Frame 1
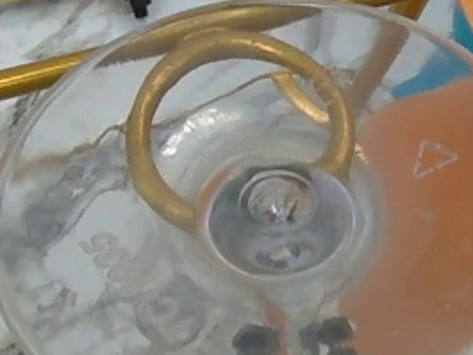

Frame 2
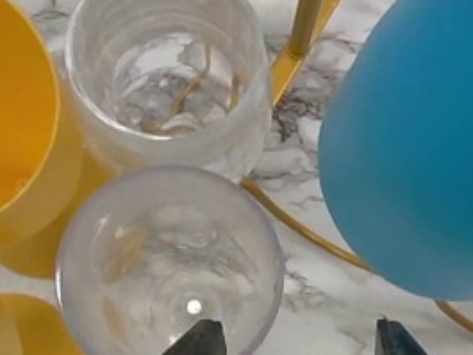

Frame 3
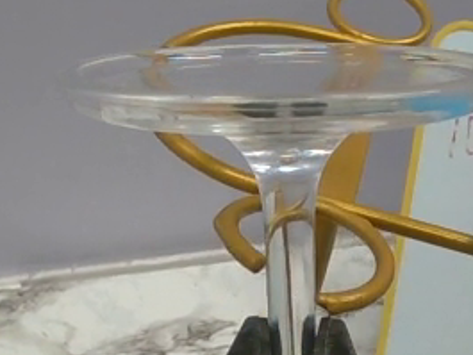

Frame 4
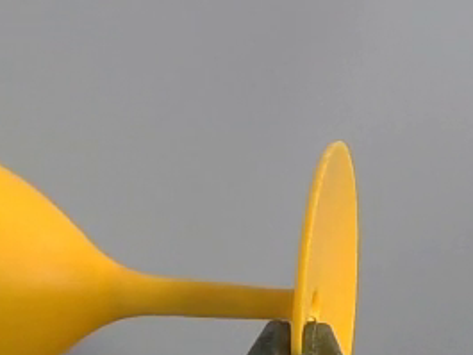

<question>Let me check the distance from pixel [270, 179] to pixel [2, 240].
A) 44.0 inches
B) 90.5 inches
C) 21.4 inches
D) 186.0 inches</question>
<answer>C</answer>
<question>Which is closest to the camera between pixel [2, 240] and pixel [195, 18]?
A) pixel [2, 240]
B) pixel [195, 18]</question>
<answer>A</answer>
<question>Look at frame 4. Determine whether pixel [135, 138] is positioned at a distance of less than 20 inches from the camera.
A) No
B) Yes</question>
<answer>A</answer>
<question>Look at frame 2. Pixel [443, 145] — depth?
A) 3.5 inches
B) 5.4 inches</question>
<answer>B</answer>
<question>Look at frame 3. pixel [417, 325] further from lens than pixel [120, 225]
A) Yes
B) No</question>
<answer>B</answer>
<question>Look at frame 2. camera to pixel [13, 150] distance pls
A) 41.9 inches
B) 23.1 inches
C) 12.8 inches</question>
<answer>C</answer>
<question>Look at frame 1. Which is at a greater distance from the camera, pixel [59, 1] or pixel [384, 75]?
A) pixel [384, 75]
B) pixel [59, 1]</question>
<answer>B</answer>
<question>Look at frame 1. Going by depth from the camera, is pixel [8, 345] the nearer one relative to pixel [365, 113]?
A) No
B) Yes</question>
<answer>A</answer>
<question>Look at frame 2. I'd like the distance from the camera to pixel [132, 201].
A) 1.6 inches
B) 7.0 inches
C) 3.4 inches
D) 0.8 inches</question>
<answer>B</answer>
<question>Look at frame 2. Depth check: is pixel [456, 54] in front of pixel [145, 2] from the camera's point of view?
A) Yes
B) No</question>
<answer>A</answer>
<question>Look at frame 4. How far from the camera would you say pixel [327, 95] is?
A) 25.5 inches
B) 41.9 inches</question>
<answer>A</answer>
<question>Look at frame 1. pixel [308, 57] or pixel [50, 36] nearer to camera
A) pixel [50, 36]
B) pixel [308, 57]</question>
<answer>B</answer>
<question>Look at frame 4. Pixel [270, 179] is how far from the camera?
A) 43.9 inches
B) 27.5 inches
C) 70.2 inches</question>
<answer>B</answer>
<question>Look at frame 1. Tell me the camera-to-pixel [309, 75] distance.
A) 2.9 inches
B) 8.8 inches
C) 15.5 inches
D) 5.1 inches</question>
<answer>D</answer>
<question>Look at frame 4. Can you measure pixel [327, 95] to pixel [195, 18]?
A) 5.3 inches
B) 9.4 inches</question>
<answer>A</answer>
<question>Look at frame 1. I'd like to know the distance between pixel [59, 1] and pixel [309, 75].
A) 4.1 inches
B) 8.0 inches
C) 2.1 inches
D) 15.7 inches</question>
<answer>D</answer>
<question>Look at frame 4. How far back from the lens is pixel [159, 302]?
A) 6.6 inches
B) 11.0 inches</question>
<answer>A</answer>
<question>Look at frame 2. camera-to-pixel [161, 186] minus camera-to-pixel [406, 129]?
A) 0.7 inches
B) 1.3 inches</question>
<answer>B</answer>
